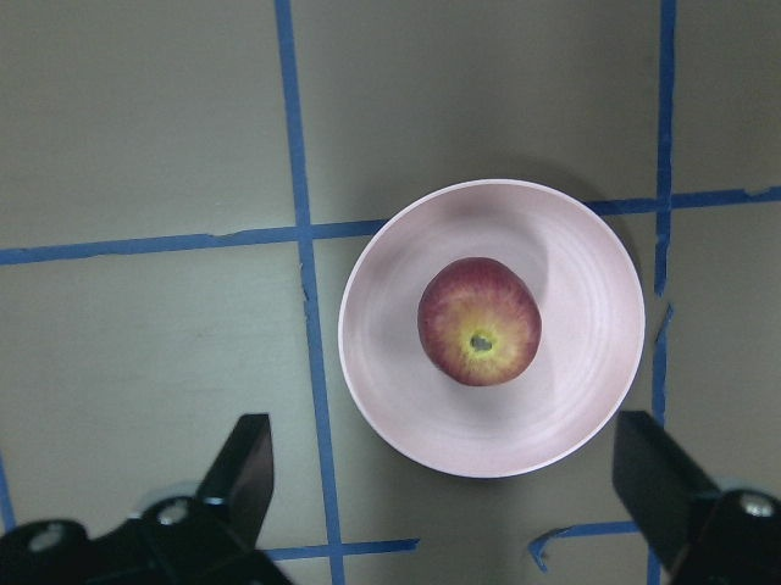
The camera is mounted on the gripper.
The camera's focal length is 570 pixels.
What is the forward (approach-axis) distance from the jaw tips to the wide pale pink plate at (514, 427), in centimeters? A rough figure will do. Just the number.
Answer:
23
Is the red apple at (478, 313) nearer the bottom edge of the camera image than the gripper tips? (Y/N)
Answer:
N
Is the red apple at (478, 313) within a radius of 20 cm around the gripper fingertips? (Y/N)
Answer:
Y
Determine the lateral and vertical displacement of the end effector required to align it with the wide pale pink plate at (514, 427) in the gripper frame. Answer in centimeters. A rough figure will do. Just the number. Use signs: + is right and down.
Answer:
(6, 11)
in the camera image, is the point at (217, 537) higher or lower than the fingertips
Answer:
lower
